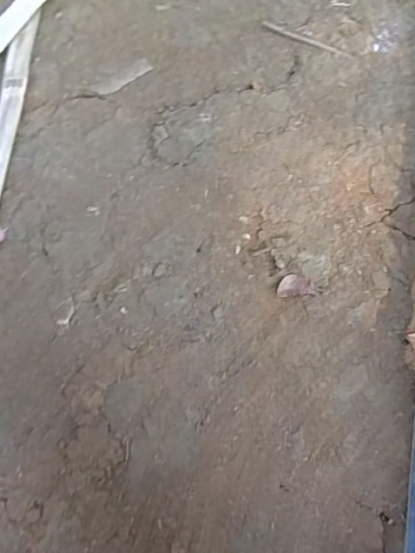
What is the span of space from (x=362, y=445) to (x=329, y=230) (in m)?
0.237

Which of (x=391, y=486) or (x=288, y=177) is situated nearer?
(x=391, y=486)

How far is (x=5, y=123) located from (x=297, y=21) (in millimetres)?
415

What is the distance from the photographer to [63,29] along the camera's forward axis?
25.51 inches

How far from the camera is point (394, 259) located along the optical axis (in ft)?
1.843

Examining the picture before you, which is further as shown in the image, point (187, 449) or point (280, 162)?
point (280, 162)

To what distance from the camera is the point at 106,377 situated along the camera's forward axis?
0.545 m

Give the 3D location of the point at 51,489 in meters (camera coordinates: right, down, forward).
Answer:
(-0.157, 0.213, 0.513)

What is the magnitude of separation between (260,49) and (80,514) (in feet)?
1.945

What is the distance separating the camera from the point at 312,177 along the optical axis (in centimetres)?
58.4

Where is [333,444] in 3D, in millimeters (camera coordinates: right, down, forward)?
(132, 172, 518)

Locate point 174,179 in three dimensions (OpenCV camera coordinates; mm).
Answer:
(-41, -120, 585)

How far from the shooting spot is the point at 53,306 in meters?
0.559

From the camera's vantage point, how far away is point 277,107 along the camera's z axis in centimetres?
60.9

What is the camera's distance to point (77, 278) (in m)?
0.565

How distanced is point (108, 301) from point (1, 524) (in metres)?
0.241

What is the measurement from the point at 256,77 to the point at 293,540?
536 mm

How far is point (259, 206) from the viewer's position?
577 mm

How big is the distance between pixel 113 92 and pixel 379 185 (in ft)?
1.190

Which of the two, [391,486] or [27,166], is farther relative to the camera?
[27,166]

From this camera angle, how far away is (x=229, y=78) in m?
0.621
